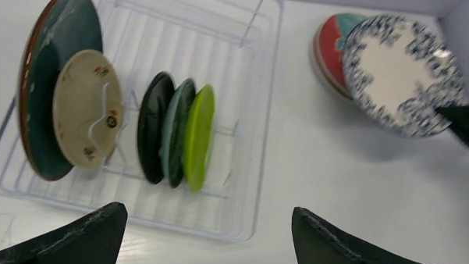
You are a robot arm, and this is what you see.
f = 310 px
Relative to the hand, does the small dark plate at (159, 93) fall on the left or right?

left

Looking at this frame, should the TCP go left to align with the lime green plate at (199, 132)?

yep

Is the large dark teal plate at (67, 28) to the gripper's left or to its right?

left

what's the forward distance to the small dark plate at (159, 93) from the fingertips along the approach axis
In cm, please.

23.6 cm

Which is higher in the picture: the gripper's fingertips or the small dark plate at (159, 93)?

the small dark plate at (159, 93)

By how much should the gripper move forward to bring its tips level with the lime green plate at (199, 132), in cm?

19.6 cm

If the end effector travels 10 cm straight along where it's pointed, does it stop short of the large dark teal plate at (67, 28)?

yep

